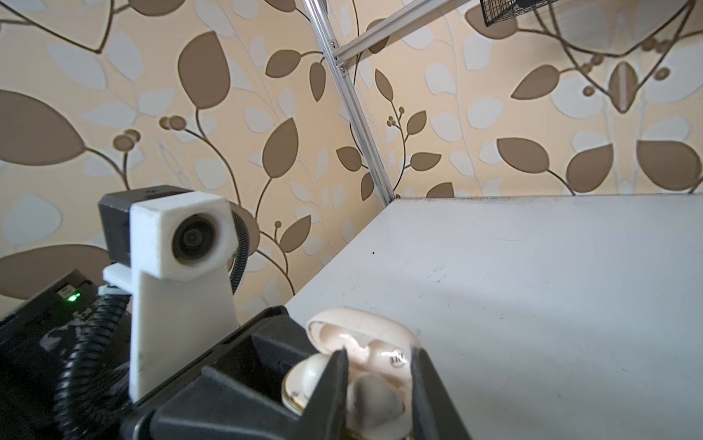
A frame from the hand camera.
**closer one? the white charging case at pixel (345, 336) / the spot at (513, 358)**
The white charging case at pixel (345, 336).

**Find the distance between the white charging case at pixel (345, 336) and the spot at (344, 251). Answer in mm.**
Around 614 mm, point to point.

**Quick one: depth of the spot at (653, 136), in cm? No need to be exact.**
Around 40 cm.

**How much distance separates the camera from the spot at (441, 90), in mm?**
Its depth is about 617 mm.

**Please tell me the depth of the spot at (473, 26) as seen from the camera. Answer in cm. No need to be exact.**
About 50 cm.

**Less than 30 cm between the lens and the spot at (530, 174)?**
No.

